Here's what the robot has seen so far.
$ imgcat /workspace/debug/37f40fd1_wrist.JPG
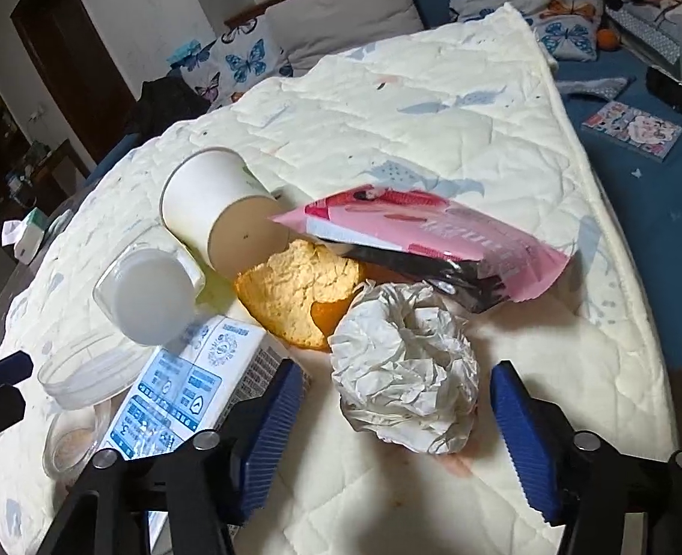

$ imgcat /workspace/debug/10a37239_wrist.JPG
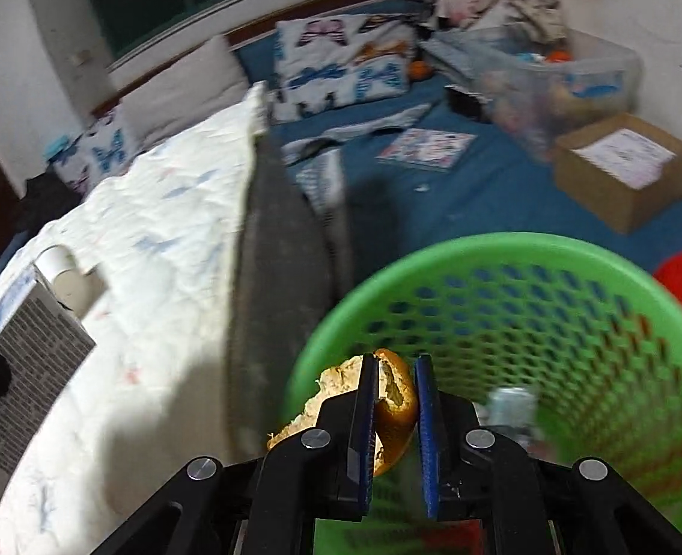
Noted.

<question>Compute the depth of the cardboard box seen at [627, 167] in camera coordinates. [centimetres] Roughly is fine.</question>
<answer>53</answer>
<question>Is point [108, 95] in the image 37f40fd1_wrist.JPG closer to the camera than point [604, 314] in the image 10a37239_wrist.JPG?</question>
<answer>No.</answer>
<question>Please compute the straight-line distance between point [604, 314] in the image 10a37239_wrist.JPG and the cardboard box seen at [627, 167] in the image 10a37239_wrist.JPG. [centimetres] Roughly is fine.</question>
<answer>53</answer>
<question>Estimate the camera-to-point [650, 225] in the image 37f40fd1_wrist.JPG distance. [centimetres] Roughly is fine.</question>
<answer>44</answer>
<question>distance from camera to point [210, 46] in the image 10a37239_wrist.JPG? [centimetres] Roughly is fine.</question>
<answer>131</answer>
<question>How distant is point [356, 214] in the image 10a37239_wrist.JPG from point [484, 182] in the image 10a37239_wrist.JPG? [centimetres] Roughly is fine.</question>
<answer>29</answer>
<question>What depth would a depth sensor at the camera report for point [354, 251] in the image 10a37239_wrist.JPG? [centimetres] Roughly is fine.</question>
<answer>72</answer>
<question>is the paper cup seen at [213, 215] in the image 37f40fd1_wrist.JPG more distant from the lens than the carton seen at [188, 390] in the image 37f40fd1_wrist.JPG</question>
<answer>Yes.</answer>
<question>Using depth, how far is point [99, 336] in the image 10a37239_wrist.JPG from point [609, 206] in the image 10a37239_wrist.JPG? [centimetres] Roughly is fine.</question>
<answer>75</answer>
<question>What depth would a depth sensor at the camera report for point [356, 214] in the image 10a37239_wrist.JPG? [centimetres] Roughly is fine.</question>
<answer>80</answer>
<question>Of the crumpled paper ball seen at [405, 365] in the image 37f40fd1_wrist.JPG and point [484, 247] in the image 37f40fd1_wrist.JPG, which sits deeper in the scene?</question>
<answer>point [484, 247] in the image 37f40fd1_wrist.JPG</answer>
